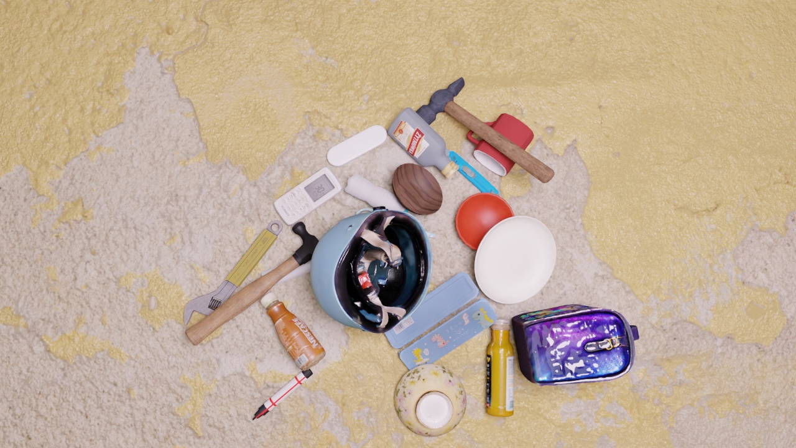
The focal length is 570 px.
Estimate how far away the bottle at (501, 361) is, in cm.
113.1
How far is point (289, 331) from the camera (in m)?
1.091
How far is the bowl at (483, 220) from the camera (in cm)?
117.3
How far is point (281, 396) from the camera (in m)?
1.113
